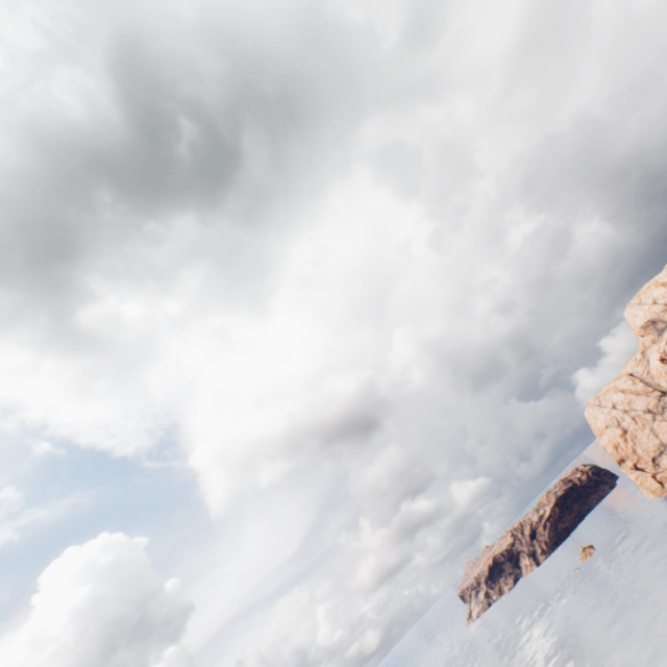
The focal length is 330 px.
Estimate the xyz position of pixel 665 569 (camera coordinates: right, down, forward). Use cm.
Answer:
(6588, 4685, 6619)

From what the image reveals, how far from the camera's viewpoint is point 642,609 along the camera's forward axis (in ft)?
204

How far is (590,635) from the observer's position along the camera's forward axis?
6956 cm

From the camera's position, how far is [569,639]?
75.1 m

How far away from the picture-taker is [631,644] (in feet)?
188

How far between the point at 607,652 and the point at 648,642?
33.8 feet

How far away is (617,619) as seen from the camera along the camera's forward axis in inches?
2603

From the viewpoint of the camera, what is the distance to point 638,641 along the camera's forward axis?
56.4m

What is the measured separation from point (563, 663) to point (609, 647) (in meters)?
14.1

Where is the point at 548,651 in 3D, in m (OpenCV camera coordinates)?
(50.58, 74.82, 78.38)

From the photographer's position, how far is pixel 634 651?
55.2 metres

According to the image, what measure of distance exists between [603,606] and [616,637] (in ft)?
49.4

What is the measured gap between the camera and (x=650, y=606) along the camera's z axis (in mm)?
61031

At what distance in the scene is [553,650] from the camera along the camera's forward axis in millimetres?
76750

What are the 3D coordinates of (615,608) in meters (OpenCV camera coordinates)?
(59.17, 57.64, 70.00)

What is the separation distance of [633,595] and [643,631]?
13.7 meters
